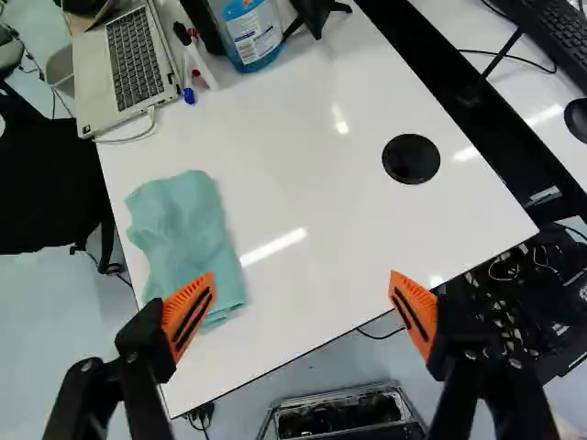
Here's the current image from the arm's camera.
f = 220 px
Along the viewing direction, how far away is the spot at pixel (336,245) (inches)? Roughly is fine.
I'd say 13 inches.
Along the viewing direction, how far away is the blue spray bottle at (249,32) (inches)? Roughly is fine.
I'd say 14 inches.
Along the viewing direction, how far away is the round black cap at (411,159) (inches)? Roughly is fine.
I'd say 14 inches.
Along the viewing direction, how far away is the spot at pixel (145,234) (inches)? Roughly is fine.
I'd say 12 inches.
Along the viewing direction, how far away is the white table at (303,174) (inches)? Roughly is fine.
I'd say 14 inches.
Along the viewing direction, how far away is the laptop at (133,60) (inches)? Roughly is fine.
I'd say 18 inches.
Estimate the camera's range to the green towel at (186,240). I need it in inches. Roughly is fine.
I'd say 13 inches.
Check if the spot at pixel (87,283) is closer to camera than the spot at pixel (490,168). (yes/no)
no
